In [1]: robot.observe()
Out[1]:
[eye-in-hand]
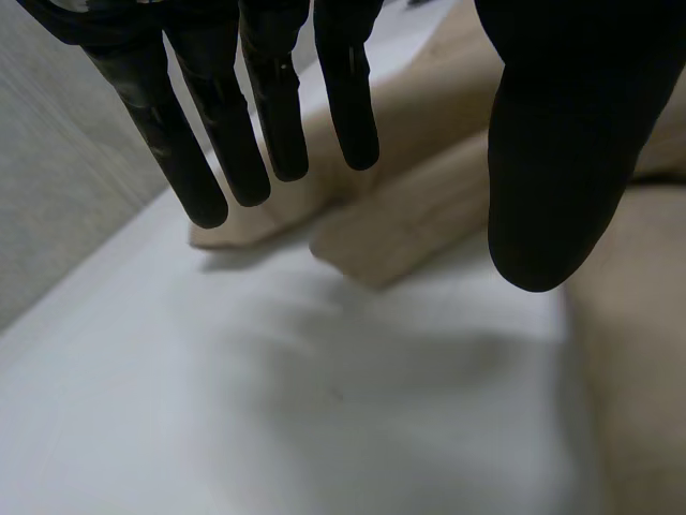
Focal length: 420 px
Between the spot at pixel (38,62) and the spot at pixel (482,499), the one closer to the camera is the spot at pixel (482,499).
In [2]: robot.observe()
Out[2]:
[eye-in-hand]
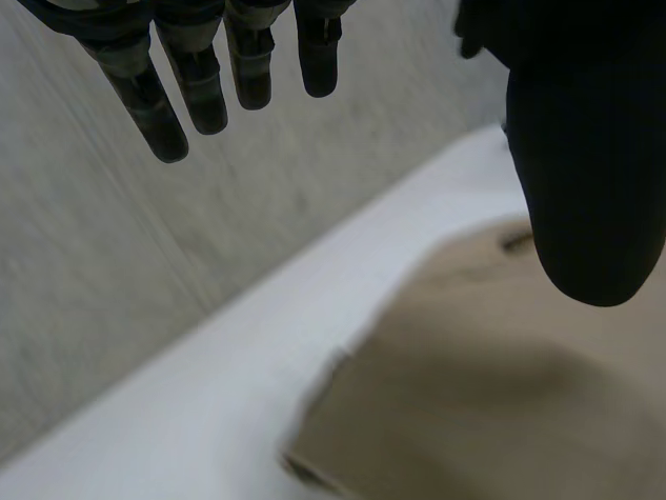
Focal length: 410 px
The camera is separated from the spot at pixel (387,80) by 77.2 centimeters.
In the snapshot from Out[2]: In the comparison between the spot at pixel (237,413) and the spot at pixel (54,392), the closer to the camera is the spot at pixel (237,413).
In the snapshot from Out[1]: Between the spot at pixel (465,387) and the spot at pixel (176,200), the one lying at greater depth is the spot at pixel (176,200).
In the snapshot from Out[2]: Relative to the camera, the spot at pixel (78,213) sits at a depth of 51.6 centimeters.
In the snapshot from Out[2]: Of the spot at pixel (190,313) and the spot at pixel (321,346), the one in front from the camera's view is the spot at pixel (321,346).
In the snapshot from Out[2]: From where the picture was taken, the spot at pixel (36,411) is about 49.6 centimeters away.
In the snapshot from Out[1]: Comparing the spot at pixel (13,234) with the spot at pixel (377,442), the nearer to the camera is the spot at pixel (377,442).
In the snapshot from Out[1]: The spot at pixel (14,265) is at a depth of 50.1 centimeters.
